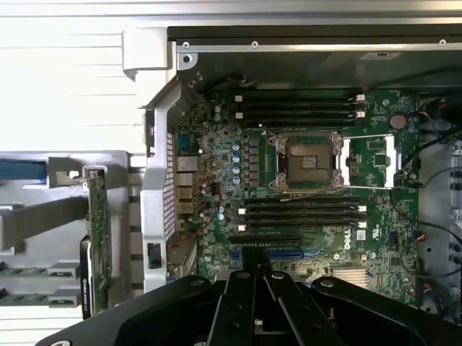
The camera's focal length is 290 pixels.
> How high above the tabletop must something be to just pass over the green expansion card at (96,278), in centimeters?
The top of the green expansion card at (96,278) is 7.5 centimeters above the tabletop.
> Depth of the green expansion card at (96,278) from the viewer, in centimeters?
The green expansion card at (96,278) sits 30.9 centimeters from the camera.
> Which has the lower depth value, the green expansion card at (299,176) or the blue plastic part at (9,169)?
Of the green expansion card at (299,176) and the blue plastic part at (9,169), the shallower in depth is the blue plastic part.
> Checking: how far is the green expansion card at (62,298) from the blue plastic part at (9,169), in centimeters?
distance from the green expansion card at (62,298) to the blue plastic part at (9,169) is roughly 17.7 centimeters
